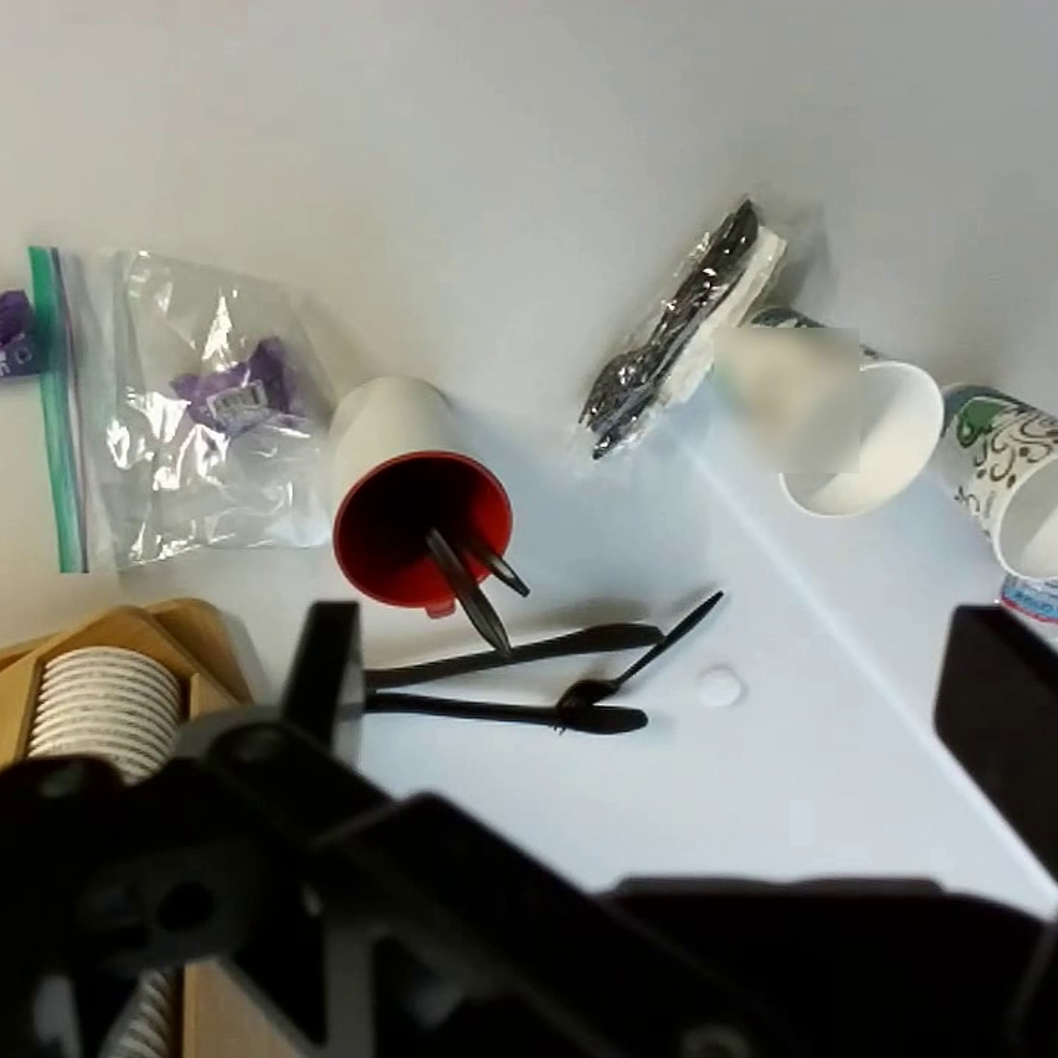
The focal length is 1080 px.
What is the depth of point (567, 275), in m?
0.58
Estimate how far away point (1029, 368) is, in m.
0.67
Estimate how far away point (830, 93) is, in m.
0.56
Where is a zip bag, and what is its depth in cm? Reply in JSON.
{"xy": [144, 484], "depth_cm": 59.2}
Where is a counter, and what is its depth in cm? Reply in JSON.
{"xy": [788, 795], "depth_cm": 83.9}
